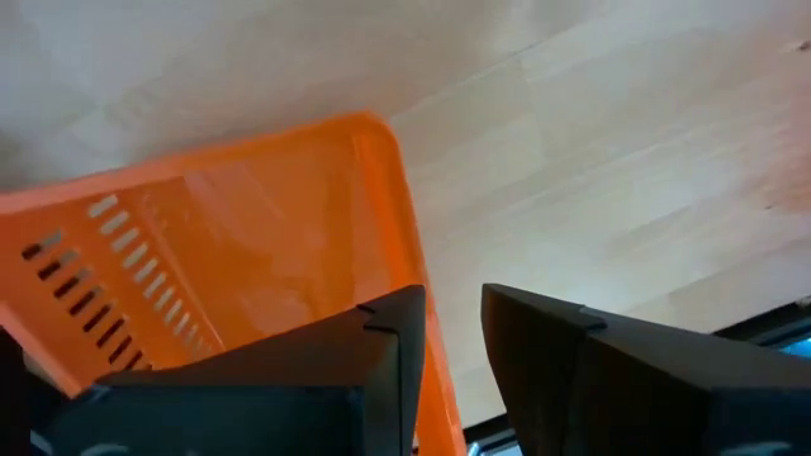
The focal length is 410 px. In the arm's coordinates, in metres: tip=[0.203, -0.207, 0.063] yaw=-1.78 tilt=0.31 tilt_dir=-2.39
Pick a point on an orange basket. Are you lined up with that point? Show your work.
Orange basket: pixel (184, 253)
Spot straight below the gripper: (393, 200)
Offset right in the image ~ -0.086 m
Offset up in the image ~ -0.021 m
Image right, in the arm's axes = (cos(yaw), sin(yaw)) = (cos(-1.78), sin(-1.78)) = (-0.208, -0.978)
Image up, in the arm's axes = (-sin(yaw), cos(yaw)) = (0.978, -0.208)
Move = offset right * image right + offset up * image up = -0.086 * (-0.208, -0.978) + (-0.021) * (0.978, -0.208) = (-0.003, 0.088) m
New position = tip + move = (0.203, -0.207) + (-0.003, 0.088) = (0.200, -0.119) m
Length of the move = sqrt((-0.003)**2 + 0.088**2) = 0.088 m
Lined up (within 0.02 m)? 0.088 >= 0.02, so no
